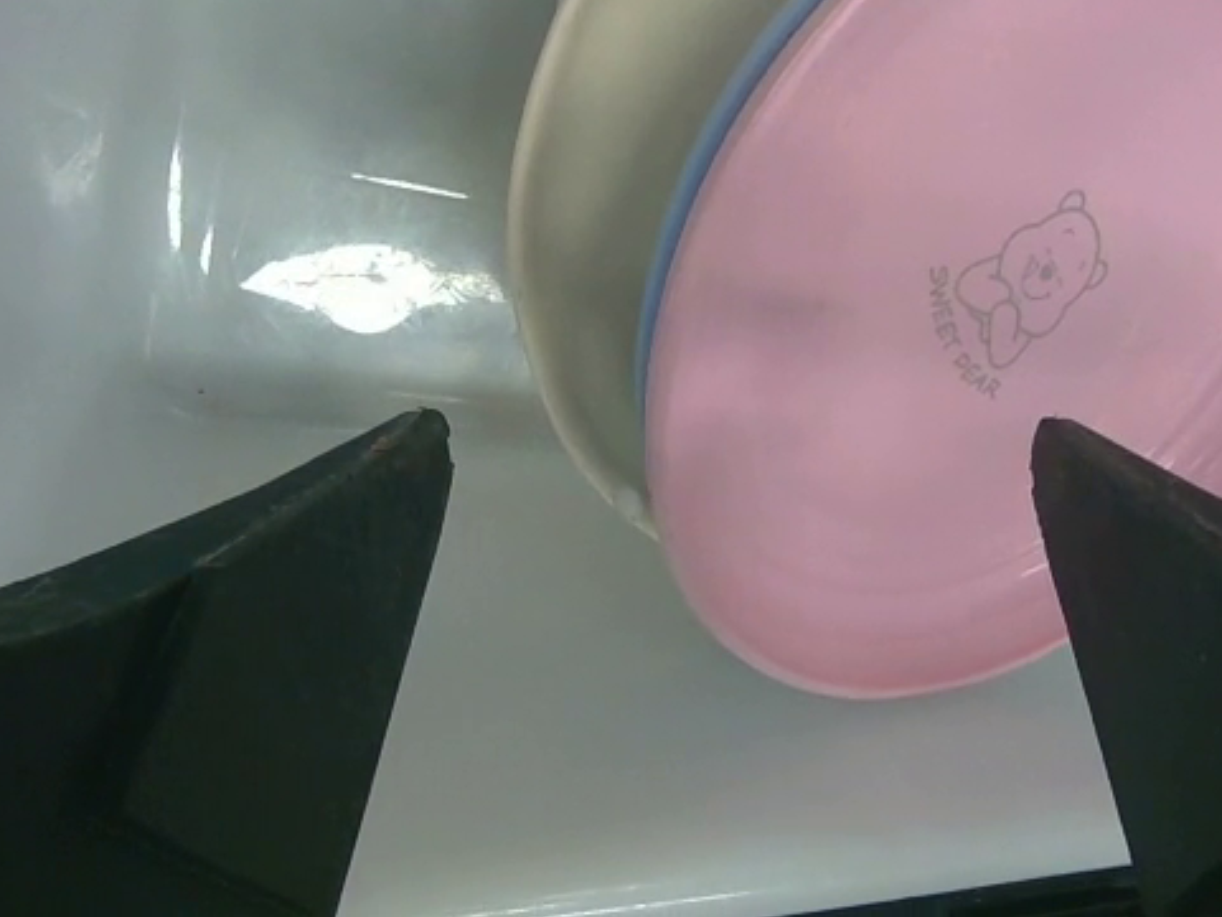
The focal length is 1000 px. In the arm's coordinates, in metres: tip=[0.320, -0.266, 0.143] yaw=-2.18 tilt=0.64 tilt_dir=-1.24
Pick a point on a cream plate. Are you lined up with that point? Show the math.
Cream plate: at (621, 59)
Going straight down, the gripper lands at: (683, 381)
Offset right in the picture ≈ -0.002 m
Offset up in the picture ≈ 0.051 m
Picture right, in the arm's axes = (cos(yaw), sin(yaw)) = (cos(-2.18), sin(-2.18)) = (-0.572, -0.820)
Picture up, in the arm's axes = (-sin(yaw), cos(yaw)) = (0.820, -0.572)
Move = offset right · picture right + offset up · picture up = -0.002 · (-0.572, -0.820) + 0.051 · (0.820, -0.572) = (0.043, -0.028) m
Goal = tip + move = (0.320, -0.266) + (0.043, -0.028) = (0.363, -0.294) m
Distance to move = √(0.043² + (-0.028)²) = 0.051 m
Lined up (within 0.02 m)? 0.051 ≥ 0.02, so no
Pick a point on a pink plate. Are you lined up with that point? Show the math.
Pink plate: at (1073, 212)
Going straight down, the gripper lands at: (683, 381)
Offset right in the picture ≈ 0.095 m
Offset up in the picture ≈ 0.016 m
Picture right, in the arm's axes = (cos(yaw), sin(yaw)) = (cos(-2.18), sin(-2.18)) = (-0.572, -0.820)
Picture up, in the arm's axes = (-sin(yaw), cos(yaw)) = (0.820, -0.572)
Move = offset right · picture right + offset up · picture up = 0.095 · (-0.572, -0.820) + 0.016 · (0.820, -0.572) = (-0.041, -0.087) m
Goal = tip + move = (0.320, -0.266) + (-0.041, -0.087) = (0.279, -0.353) m
Distance to move = √((-0.041)² + (-0.087)²) = 0.096 m
Lined up (within 0.02 m)? 0.096 ≥ 0.02, so no
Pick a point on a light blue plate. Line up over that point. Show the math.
Light blue plate: at (682, 207)
Going straight down, the gripper lands at: (683, 381)
Offset right in the picture ≈ -0.001 m
Offset up in the picture ≈ 0.031 m
Picture right, in the arm's axes = (cos(yaw), sin(yaw)) = (cos(-2.18), sin(-2.18)) = (-0.572, -0.820)
Picture up, in the arm's axes = (-sin(yaw), cos(yaw)) = (0.820, -0.572)
Move = offset right · picture right + offset up · picture up = -0.001 · (-0.572, -0.820) + 0.031 · (0.820, -0.572) = (0.026, -0.017) m
Goal = tip + move = (0.320, -0.266) + (0.026, -0.017) = (0.346, -0.283) m
Distance to move = √(0.026² + (-0.017)²) = 0.031 m
Lined up to begin with (within 0.02 m)? 0.031 ≥ 0.02, so no
